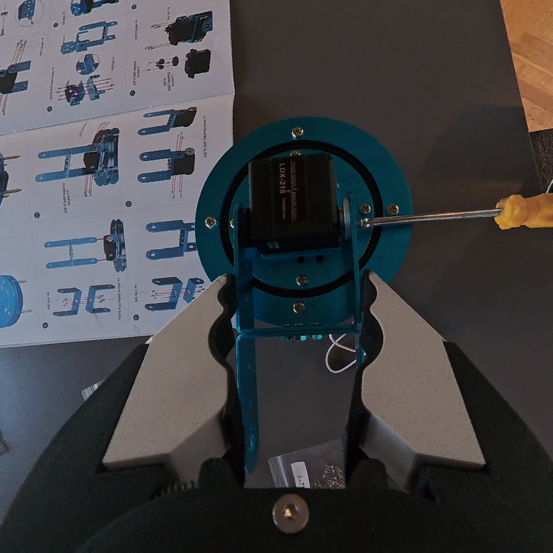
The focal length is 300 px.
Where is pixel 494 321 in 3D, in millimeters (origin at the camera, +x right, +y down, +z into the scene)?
(156, 33, 202)

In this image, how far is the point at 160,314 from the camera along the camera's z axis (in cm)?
25.6

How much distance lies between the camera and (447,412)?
6.5 cm

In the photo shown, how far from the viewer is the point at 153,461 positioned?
2.40 inches

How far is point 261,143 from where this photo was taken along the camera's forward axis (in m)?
0.18

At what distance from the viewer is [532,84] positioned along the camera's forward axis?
1.31 metres

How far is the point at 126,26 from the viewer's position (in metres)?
0.33

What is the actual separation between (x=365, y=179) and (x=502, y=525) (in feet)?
0.51

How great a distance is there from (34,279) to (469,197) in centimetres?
36.7

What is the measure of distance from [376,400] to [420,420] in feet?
0.03

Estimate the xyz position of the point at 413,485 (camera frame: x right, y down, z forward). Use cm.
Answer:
(2.9, 4.5, 5.8)

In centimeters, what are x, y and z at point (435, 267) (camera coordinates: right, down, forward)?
(12.0, -0.6, 21.9)

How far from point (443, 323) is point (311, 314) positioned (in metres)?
0.12

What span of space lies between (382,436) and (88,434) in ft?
0.21

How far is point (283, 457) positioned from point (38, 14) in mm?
485

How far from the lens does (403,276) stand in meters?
0.22

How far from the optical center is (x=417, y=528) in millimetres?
43

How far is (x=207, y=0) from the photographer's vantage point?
0.31 meters
